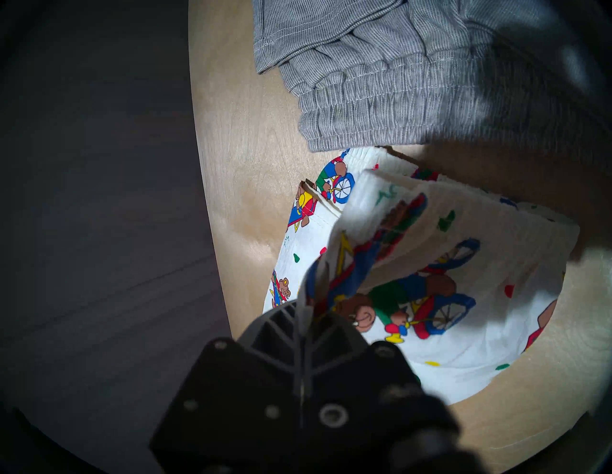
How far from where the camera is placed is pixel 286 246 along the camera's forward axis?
23.7 centimetres

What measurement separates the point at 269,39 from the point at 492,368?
0.272m

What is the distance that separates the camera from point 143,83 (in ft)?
1.948

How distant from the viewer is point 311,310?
0.308 feet

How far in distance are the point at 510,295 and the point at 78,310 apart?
3.384 feet

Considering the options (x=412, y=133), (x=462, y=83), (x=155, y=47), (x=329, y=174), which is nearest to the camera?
(x=462, y=83)

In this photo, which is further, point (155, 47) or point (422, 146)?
point (155, 47)

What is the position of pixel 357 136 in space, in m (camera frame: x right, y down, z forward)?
(0.035, -0.063, 0.144)

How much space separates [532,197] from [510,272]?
4.2 cm

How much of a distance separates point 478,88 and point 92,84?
84.2cm

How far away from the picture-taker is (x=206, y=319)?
104.3cm

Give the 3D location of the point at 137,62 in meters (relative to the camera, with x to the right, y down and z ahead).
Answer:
(-0.481, -0.503, 0.554)

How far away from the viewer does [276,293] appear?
0.921 feet

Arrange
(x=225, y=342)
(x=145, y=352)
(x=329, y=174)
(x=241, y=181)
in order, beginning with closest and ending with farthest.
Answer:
1. (x=225, y=342)
2. (x=329, y=174)
3. (x=241, y=181)
4. (x=145, y=352)

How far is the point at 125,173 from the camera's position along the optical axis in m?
0.651

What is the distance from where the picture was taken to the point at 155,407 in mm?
945

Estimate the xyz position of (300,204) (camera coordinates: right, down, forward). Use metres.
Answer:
(-0.002, -0.027, 0.203)

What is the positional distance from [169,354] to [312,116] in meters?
1.157

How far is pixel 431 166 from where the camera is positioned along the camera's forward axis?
0.133 m

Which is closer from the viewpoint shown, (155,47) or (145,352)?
(155,47)

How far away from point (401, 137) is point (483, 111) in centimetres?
4.4

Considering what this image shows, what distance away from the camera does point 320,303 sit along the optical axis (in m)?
0.097

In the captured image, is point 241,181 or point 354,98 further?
point 241,181
